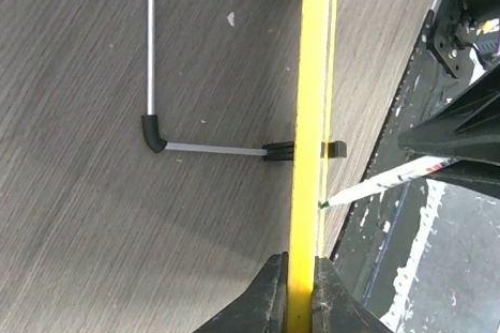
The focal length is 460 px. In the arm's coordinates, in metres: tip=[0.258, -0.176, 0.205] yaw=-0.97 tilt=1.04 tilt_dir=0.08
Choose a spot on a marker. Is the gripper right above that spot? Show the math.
Marker: at (424, 165)
Going straight down, the gripper lands at: (103, 231)
Offset right in the image ≈ 0.131 m
Offset up in the image ≈ 0.040 m
Image right, in the arm's axes = (cos(yaw), sin(yaw)) = (cos(-0.97), sin(-0.97)) = (0.565, -0.825)
Image up, in the arm's axes = (-sin(yaw), cos(yaw)) = (0.825, 0.565)
Move = offset right · image right + offset up · image up = 0.131 · (0.565, -0.825) + 0.040 · (0.825, 0.565) = (0.107, -0.085) m
New position = tip + move = (0.258, -0.176) + (0.107, -0.085) = (0.365, -0.261) m
Length of the move = √(0.107² + (-0.085)²) = 0.137 m
Lined up (within 0.02 m)? 0.137 ≥ 0.02, so no
